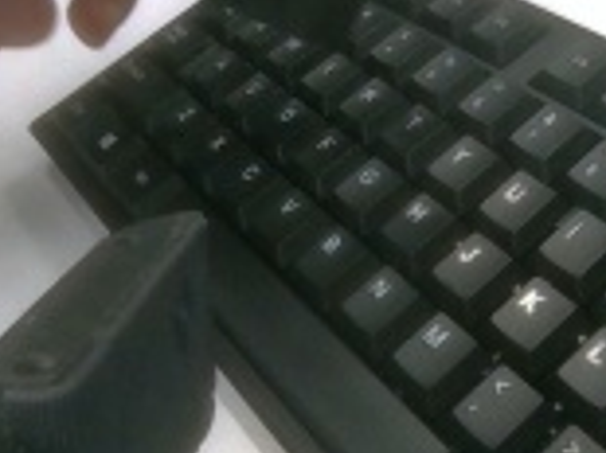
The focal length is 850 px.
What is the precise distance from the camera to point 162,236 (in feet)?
0.311

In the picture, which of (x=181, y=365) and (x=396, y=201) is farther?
(x=396, y=201)

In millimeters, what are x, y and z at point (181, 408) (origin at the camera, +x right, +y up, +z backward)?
(-12, -19, -91)

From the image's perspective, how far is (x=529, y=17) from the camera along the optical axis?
0.732 ft

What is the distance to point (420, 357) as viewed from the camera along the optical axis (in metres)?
0.173

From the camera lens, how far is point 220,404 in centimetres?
20.9

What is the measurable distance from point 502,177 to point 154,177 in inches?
3.86

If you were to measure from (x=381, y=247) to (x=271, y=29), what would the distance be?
95 millimetres

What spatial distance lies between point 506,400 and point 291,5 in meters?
0.095

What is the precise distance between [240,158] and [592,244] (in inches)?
3.95

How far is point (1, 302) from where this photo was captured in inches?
10.21

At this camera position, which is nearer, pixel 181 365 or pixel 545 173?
pixel 181 365

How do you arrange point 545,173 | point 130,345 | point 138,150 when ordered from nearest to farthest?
point 130,345 < point 545,173 < point 138,150

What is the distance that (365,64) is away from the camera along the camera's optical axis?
0.787 ft

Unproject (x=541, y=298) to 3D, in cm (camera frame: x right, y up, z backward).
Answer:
(4.9, -1.5, -17.0)

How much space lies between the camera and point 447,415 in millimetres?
165

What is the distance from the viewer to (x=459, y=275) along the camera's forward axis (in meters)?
0.181

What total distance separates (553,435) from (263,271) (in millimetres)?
80

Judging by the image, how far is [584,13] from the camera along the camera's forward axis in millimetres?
251

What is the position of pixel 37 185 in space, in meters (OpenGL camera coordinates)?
(-0.084, 0.013, -0.289)

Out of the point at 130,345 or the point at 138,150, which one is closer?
the point at 130,345

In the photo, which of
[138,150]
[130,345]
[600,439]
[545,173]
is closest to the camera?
[130,345]
